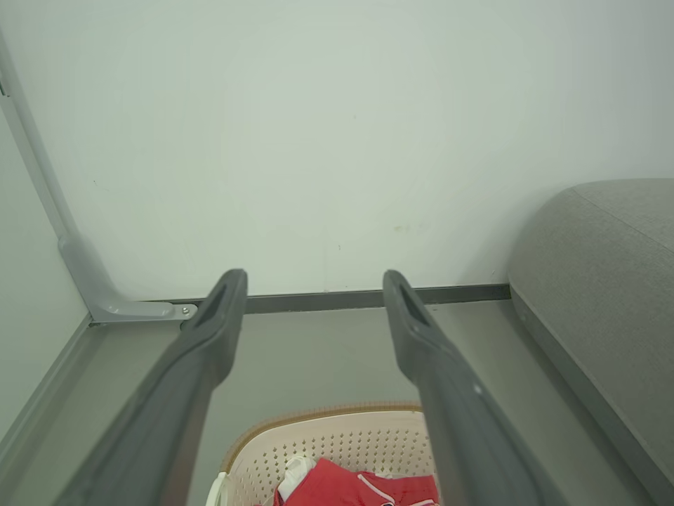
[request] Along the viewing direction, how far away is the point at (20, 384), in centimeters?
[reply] 43.9
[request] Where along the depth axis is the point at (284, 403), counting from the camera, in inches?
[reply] 22.6
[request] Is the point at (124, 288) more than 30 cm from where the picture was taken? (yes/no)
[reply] Yes
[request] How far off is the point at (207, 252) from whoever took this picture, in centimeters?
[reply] 65.0
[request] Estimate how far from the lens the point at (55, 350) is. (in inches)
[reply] 20.4
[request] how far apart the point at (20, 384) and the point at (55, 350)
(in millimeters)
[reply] 86
